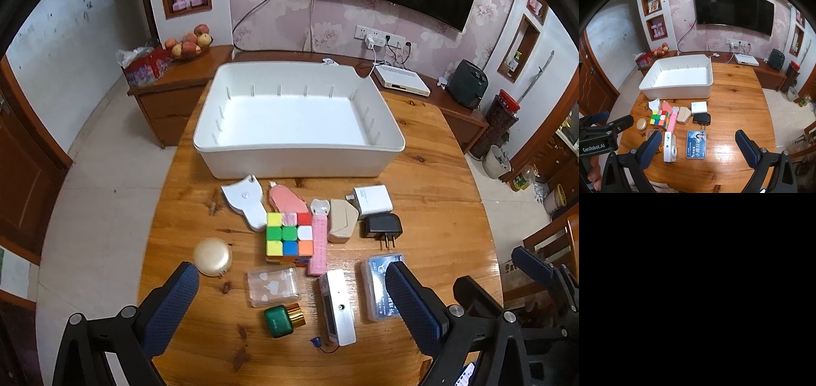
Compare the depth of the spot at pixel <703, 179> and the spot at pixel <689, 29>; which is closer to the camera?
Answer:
The spot at pixel <703, 179>.
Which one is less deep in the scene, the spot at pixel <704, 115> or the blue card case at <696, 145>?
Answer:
The blue card case at <696, 145>.
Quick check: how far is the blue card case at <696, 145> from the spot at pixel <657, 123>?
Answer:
0.141 metres.
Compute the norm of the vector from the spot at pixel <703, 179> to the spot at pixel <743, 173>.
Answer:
0.129 metres.
